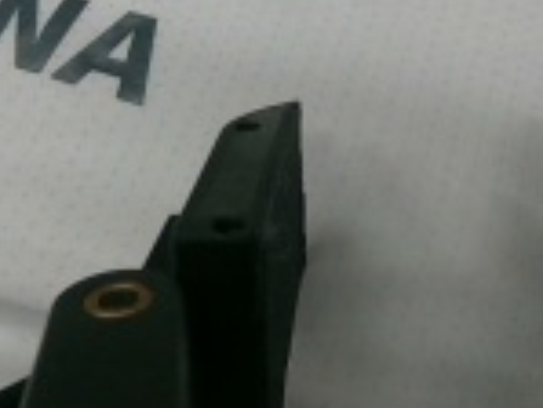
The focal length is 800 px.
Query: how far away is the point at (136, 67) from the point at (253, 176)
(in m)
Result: roughly 0.057 m
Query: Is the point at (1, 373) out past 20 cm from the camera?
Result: no
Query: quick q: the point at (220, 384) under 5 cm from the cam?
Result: no
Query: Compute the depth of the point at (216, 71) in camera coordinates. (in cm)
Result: Roughly 12.9 cm from the viewpoint.
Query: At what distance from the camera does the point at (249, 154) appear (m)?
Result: About 0.086 m from the camera.
